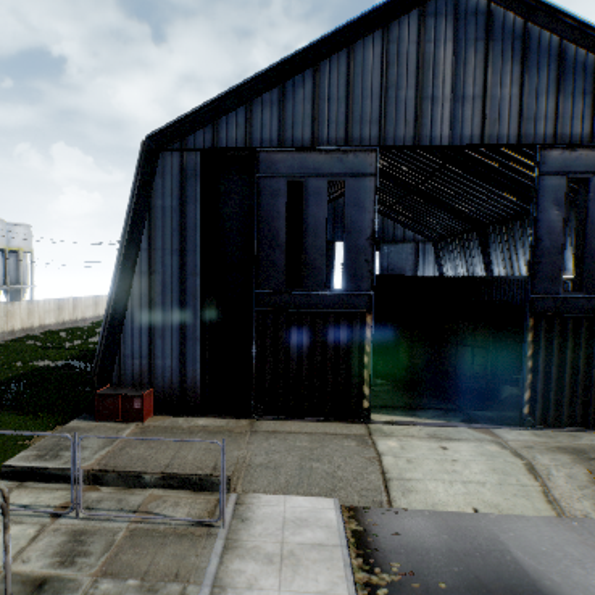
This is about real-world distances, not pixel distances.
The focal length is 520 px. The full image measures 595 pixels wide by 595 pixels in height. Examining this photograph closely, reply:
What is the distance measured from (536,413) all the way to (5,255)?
57.7 meters

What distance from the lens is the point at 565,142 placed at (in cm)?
2023

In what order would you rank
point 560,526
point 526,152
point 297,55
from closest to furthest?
point 560,526 < point 297,55 < point 526,152

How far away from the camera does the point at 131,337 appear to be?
20.4m

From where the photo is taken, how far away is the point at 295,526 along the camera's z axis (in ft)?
40.9

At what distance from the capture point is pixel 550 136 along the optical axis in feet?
66.4

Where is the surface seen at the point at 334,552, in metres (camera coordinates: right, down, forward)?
(0.78, 5.70, 11.35)

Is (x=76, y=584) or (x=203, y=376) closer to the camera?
(x=76, y=584)

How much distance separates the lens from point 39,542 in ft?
35.9

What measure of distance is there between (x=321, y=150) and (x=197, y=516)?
1376 cm

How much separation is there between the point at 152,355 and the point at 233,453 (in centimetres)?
640

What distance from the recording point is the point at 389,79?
20.1m

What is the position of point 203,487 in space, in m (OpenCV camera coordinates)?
(-2.71, 5.44, 14.24)

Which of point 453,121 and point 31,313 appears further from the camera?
point 31,313

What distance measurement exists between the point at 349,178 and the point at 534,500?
12.4m

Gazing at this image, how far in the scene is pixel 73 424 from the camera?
18.5 m

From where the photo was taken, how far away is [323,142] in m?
20.2

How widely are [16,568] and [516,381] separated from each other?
21236 mm

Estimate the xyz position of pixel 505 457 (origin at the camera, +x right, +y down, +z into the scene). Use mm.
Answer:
(6524, 5134, 16922)

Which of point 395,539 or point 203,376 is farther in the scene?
point 203,376

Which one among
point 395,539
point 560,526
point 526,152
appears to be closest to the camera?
point 395,539

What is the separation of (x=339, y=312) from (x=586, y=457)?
9.35 metres

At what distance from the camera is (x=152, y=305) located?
20363mm
